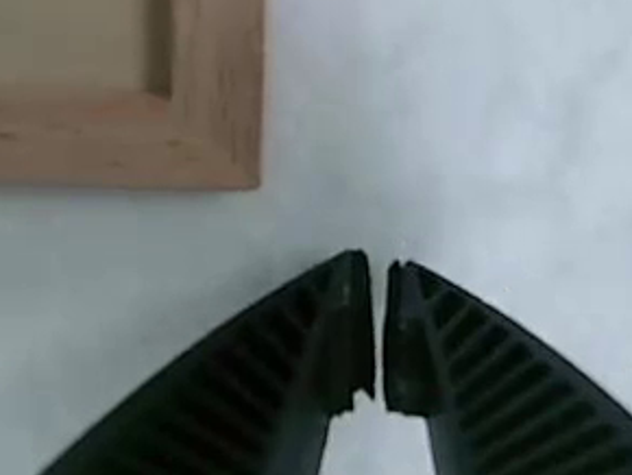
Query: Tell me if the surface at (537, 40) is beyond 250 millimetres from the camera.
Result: Nope
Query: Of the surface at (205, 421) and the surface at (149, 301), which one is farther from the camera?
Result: The surface at (149, 301)
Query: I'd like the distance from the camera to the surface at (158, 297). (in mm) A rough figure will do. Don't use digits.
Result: One hundred twenty-seven millimetres
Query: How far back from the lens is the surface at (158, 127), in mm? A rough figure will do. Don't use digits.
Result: One hundred fifteen millimetres
